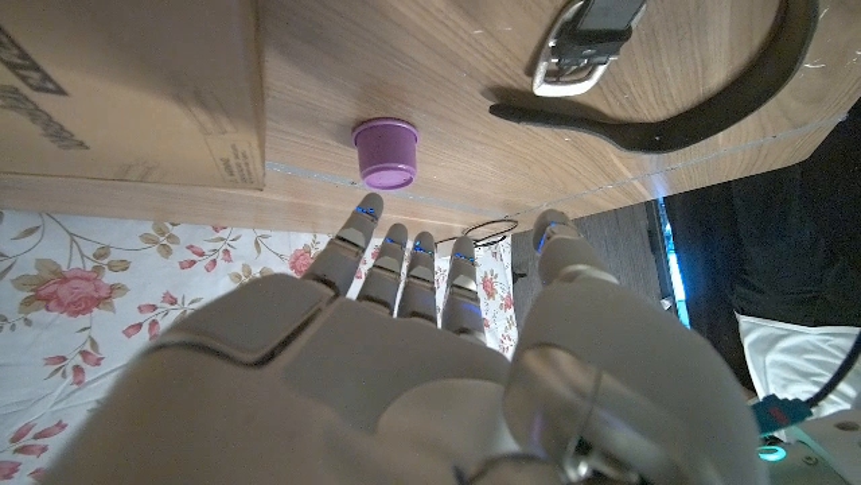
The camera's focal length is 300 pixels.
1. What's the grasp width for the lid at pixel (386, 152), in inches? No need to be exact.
It's about 2 inches across.
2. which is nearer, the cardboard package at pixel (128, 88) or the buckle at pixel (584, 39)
The closer one is the cardboard package.
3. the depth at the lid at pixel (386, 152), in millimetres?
It's roughly 261 millimetres from the lens.
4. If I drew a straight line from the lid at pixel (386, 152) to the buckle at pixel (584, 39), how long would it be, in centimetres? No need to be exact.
~16 centimetres
